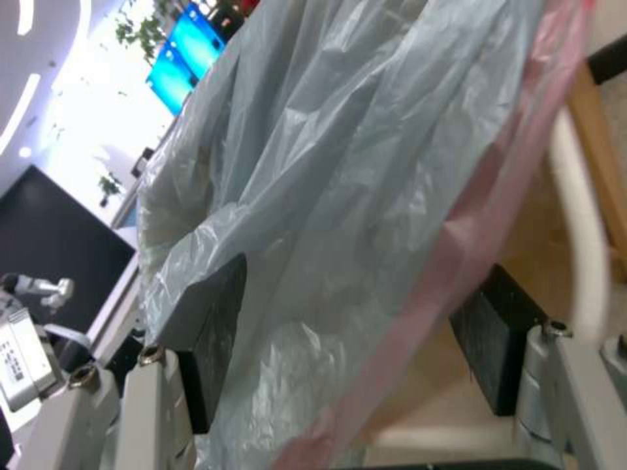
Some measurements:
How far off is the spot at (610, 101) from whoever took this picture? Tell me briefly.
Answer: The estimated depth of the spot at (610, 101) from the camera is 0.59 meters.
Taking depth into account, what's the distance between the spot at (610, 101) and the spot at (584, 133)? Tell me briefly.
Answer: The distance of the spot at (610, 101) from the spot at (584, 133) is about 0.39 meters.
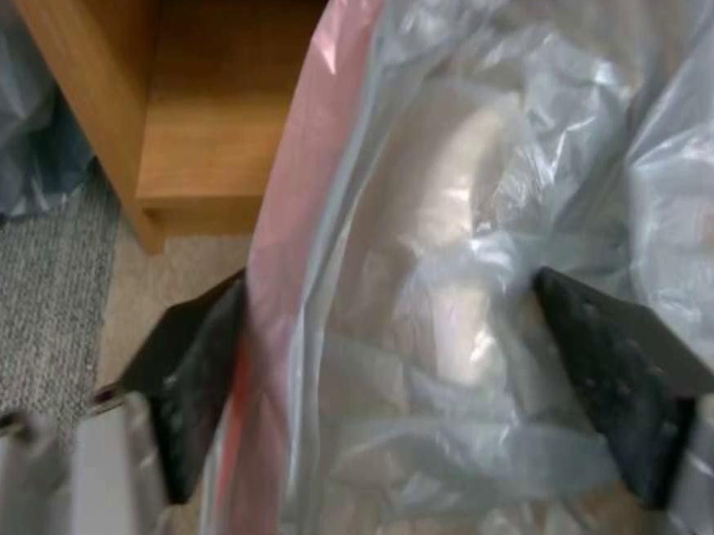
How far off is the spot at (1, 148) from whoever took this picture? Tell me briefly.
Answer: The estimated depth of the spot at (1, 148) from the camera is 0.32 meters.
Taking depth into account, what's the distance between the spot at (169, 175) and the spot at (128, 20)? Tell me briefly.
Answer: The distance of the spot at (169, 175) from the spot at (128, 20) is about 0.09 meters.
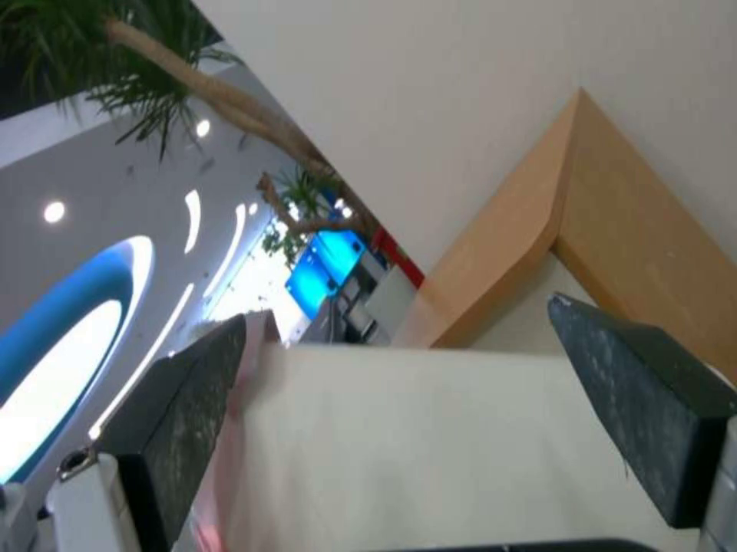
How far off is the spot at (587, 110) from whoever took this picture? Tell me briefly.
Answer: The estimated depth of the spot at (587, 110) from the camera is 0.52 meters.
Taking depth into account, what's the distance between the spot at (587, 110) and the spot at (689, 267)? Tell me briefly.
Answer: The distance of the spot at (587, 110) from the spot at (689, 267) is about 0.20 meters.
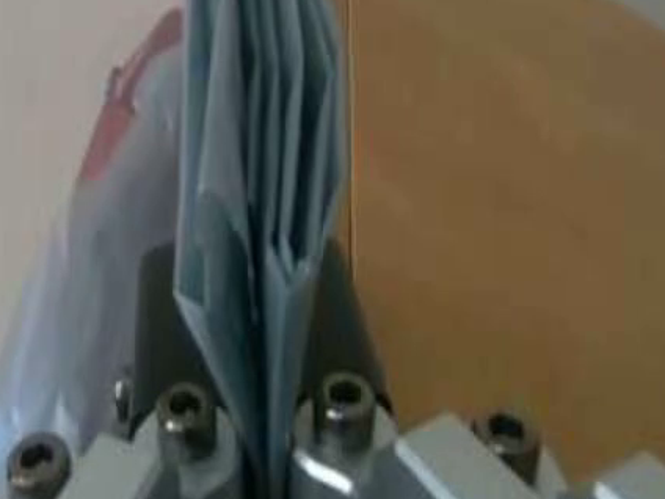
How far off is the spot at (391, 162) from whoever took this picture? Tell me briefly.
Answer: The estimated depth of the spot at (391, 162) from the camera is 0.20 meters.
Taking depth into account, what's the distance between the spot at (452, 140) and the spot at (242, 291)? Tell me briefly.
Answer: The distance of the spot at (452, 140) from the spot at (242, 291) is about 0.12 meters.
